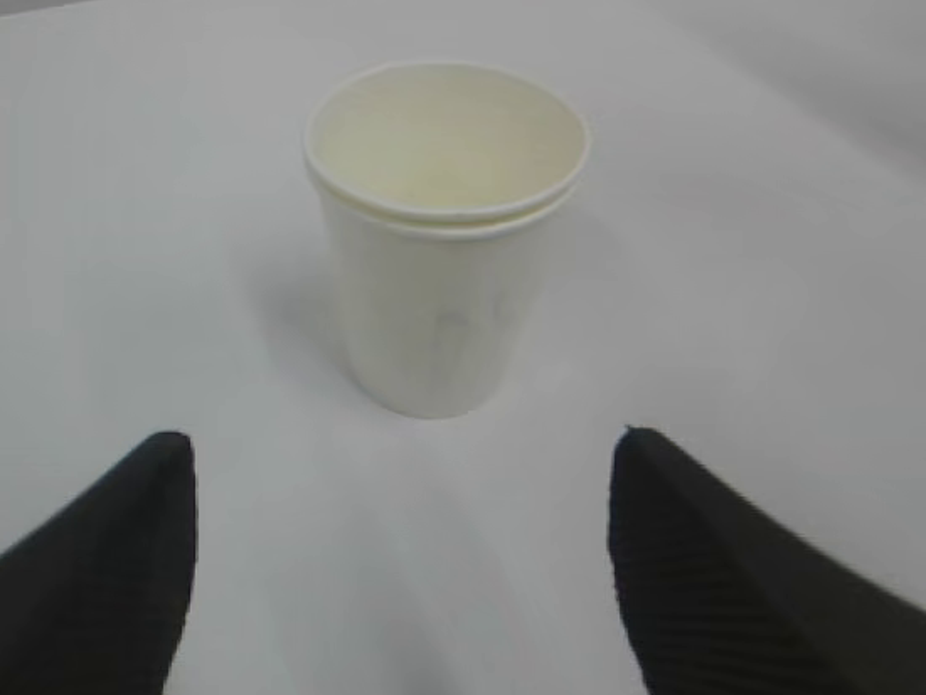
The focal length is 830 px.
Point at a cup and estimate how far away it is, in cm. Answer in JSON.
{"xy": [445, 164], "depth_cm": 23.7}
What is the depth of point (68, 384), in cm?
26.4
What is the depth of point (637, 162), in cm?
35.4
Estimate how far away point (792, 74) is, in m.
0.408
